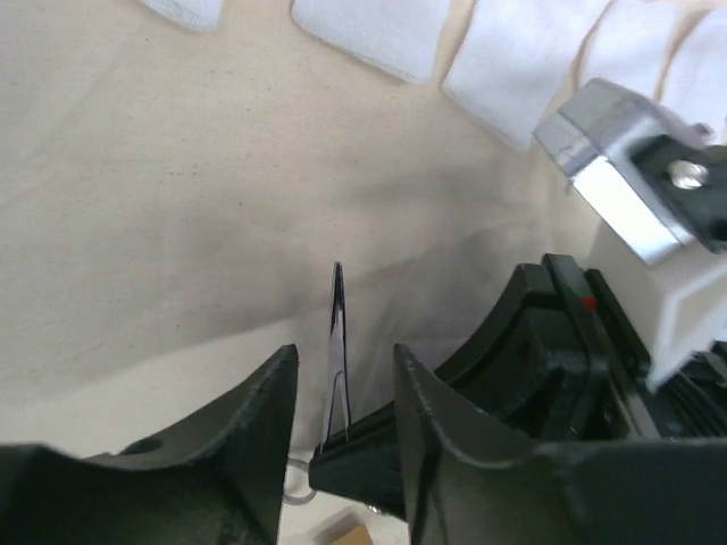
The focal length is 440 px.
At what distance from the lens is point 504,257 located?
201 mm

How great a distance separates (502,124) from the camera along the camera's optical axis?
0.559 feet

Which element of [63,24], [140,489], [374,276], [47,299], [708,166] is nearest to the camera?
[140,489]

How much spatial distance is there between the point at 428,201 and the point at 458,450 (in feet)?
0.400

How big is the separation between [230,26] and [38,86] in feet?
0.171

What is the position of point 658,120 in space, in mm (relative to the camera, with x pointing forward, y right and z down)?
(89, 58, -31)

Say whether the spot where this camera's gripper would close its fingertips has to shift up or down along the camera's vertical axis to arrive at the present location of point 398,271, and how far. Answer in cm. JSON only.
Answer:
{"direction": "up", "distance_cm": 2.6}

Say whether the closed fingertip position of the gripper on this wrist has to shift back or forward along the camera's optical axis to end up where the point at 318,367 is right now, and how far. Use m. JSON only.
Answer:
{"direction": "forward", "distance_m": 0.035}

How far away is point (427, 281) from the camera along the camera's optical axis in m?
0.188

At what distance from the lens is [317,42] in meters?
0.135

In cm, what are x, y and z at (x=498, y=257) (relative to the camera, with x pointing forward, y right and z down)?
(19.9, 5.7, -0.9)

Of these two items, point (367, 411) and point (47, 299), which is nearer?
point (47, 299)

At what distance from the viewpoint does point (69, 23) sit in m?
0.110

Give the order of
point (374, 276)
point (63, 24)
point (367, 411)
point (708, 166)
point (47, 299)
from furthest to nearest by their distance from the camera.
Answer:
point (367, 411) → point (374, 276) → point (47, 299) → point (63, 24) → point (708, 166)

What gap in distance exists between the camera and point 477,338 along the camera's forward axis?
0.521 ft

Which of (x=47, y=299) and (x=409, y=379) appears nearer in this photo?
(x=409, y=379)

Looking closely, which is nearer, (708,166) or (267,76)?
(708,166)

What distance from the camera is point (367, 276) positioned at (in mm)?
175

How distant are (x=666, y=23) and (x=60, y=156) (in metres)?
0.230

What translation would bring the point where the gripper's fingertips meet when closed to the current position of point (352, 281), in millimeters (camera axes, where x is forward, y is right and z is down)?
(25, 1, -23)

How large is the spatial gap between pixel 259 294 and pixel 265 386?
62 millimetres

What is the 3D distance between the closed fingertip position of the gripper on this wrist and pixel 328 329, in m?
0.031

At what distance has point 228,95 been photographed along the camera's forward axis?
0.430 ft

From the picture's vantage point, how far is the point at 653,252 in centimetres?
10.2

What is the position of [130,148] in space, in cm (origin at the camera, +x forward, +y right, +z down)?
(12.6, -6.9, -3.7)

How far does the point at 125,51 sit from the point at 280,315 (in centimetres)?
9.5

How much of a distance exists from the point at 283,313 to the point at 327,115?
2.88 inches
